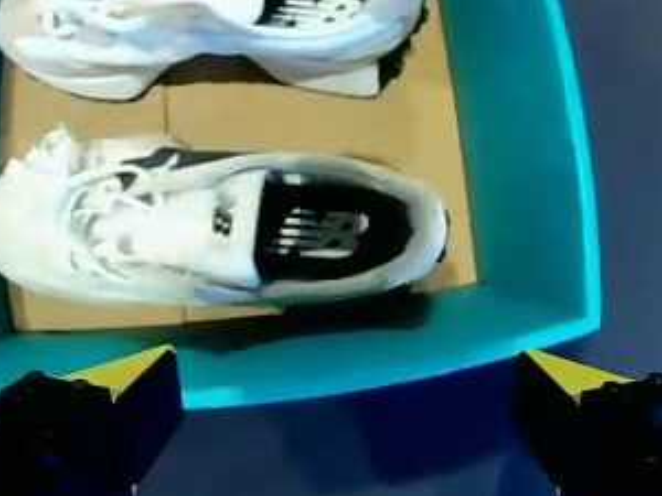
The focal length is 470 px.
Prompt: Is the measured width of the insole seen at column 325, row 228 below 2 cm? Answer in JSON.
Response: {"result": false}

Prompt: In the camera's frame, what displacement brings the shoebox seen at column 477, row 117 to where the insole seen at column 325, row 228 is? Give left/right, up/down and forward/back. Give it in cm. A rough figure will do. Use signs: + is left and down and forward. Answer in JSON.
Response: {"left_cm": 10, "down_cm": 7, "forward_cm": -9}

